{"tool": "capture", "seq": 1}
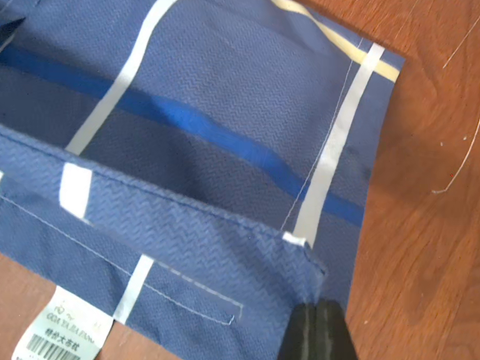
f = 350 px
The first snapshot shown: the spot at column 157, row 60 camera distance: 21.2 cm.
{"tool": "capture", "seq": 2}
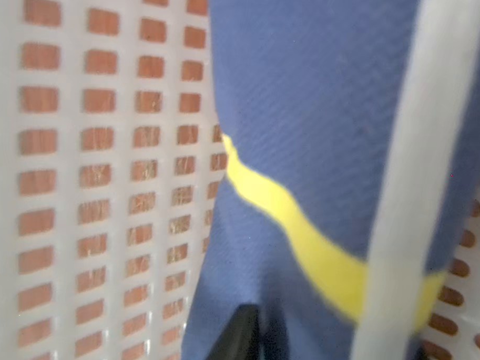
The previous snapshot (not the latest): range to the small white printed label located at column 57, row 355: 23.9 cm.
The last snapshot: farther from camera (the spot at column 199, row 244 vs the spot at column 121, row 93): The spot at column 199, row 244.
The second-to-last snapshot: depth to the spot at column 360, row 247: 21.1 cm.
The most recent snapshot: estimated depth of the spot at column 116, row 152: 12.1 cm.
